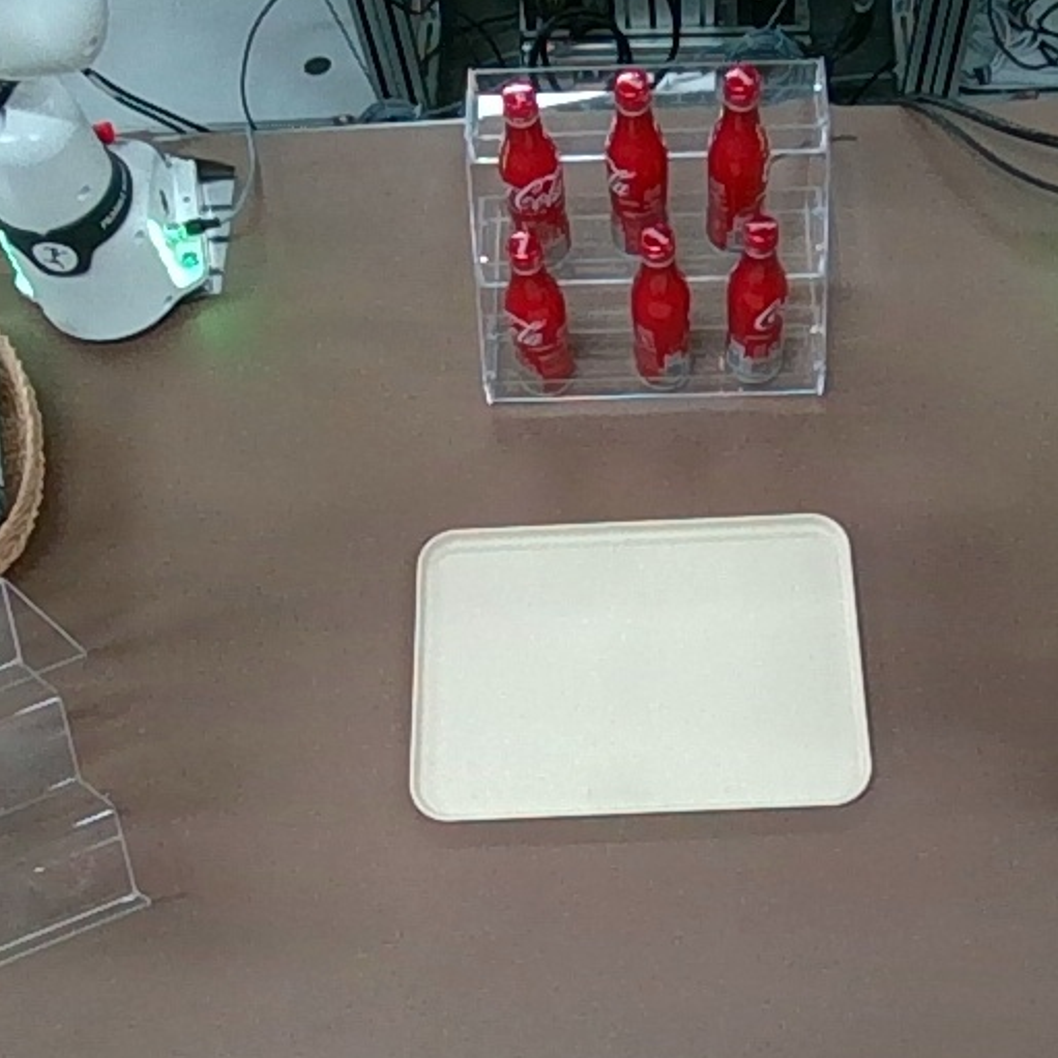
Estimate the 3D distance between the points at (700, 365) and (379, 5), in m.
1.14
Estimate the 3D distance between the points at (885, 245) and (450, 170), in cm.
43.8
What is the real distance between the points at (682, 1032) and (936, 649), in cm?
37.8
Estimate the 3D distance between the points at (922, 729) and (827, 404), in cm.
31.8
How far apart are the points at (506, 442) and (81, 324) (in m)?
0.43
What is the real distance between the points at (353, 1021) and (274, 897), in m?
0.12
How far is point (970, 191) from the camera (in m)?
1.32
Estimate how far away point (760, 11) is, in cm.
205.8
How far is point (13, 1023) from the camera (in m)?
1.06
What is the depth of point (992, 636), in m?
1.14
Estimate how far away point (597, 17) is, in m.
2.12
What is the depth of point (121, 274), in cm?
125.2
